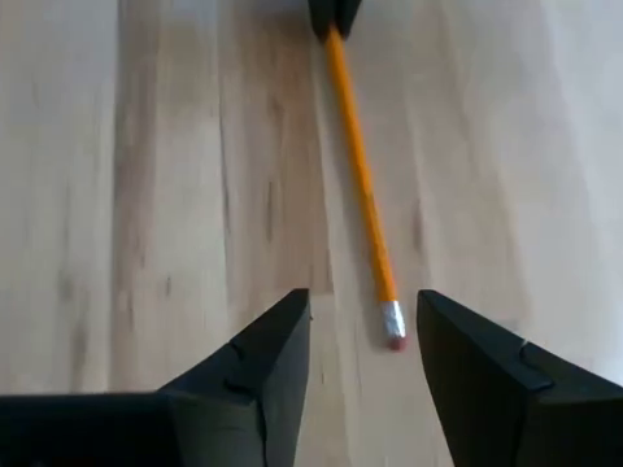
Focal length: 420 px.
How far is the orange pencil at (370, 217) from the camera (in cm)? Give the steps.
Physical size ≈ 15.4 cm
Edge pixels: (329, 33), (400, 350)
Size in pixels = sqrt((400 - 329)^2 + (350 - 33)^2) = 325 px
Distance = focal length * physical size / size in pixels = 420 * 15.4 / 325 = 19.9 cm
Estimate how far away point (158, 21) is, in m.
0.195
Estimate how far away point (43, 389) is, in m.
0.152
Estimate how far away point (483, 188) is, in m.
0.204
